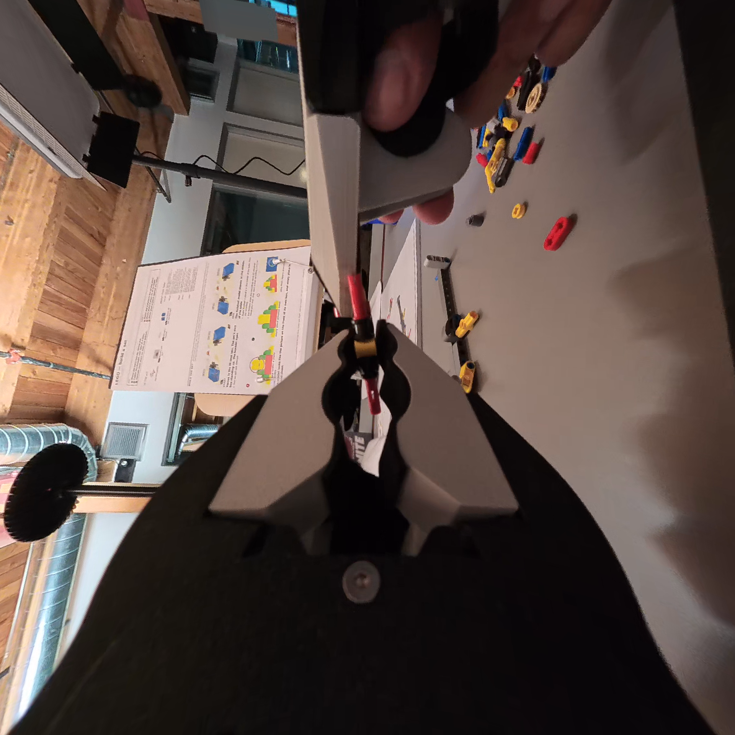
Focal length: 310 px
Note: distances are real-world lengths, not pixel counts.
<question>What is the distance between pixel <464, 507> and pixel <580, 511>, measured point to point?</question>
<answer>2.4 centimeters</answer>
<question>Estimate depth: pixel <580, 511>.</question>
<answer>6.4 centimeters</answer>
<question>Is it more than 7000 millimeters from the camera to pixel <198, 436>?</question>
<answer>No</answer>
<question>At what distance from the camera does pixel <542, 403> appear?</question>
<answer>15.0 centimeters</answer>
